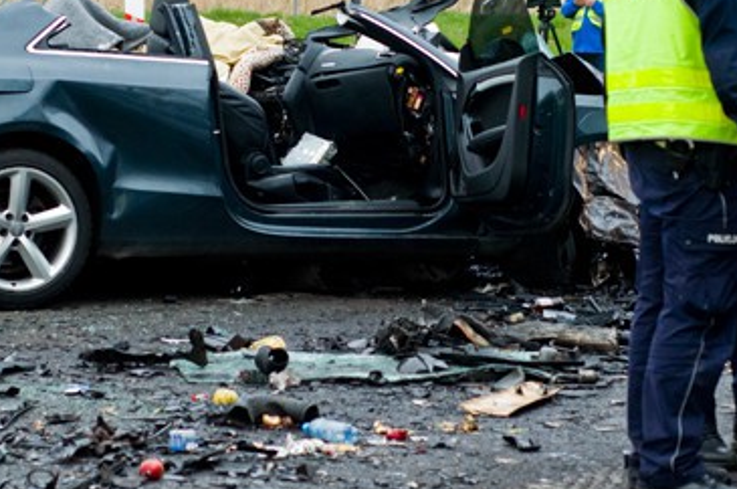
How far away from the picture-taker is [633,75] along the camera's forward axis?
5.49m

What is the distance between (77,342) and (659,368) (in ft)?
9.92

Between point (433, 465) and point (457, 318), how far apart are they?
6.81ft

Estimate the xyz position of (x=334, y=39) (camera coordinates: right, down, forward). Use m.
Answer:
(-0.18, -1.08, 9.78)

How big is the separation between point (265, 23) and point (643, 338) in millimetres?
4966

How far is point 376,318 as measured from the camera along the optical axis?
8.50 meters

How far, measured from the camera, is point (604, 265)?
9.23m

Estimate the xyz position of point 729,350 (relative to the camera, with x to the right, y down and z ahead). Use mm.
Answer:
(1059, 310, 5513)

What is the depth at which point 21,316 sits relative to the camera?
8226mm

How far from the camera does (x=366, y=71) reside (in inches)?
358

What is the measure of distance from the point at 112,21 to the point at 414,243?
1791 mm

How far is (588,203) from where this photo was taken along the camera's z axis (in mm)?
9094

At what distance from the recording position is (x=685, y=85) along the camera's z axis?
17.6 ft

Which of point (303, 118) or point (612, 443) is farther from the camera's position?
point (303, 118)

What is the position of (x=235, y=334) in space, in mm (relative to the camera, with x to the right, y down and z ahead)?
(-568, 382, 7942)

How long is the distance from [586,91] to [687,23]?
3.96m

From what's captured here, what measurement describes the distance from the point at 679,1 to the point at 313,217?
3.59 metres

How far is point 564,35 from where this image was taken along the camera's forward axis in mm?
25628

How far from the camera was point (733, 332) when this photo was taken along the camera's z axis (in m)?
5.56

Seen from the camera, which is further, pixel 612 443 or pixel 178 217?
pixel 178 217

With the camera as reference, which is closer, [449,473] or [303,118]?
[449,473]
